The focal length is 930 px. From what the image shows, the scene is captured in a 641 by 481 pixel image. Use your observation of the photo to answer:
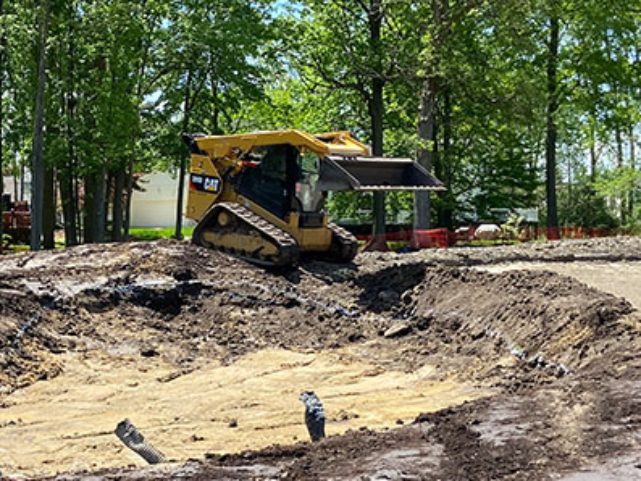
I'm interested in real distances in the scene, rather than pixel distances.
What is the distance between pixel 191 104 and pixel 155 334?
1644 cm

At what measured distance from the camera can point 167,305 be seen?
1311 cm

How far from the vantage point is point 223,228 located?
15947 mm

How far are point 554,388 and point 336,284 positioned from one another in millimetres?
6870

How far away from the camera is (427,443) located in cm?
654

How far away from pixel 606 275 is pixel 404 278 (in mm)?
5372

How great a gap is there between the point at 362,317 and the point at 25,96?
15.3 metres

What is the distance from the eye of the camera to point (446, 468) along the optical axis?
593cm

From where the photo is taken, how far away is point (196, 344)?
39.3ft

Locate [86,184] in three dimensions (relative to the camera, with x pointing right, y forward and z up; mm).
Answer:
(-7623, 29634, 1813)

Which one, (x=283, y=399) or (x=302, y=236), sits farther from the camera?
(x=302, y=236)

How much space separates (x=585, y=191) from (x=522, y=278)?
1333 inches

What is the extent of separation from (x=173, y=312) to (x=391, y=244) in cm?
1682

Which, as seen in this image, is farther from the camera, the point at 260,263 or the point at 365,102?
the point at 365,102

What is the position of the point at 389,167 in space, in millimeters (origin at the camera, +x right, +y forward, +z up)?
(1066, 15129, 1175)

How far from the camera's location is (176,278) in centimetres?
1360

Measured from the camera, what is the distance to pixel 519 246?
23.7 meters

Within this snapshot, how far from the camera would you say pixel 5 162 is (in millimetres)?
29470

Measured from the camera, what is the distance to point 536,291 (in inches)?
480

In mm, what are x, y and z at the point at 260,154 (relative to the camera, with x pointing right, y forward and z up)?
(-1053, 16056, 1490)

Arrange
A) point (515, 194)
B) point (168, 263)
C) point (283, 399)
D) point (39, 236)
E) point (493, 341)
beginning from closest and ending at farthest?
1. point (283, 399)
2. point (493, 341)
3. point (168, 263)
4. point (39, 236)
5. point (515, 194)

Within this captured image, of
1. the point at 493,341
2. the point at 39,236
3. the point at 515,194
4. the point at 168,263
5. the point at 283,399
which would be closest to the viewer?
the point at 283,399
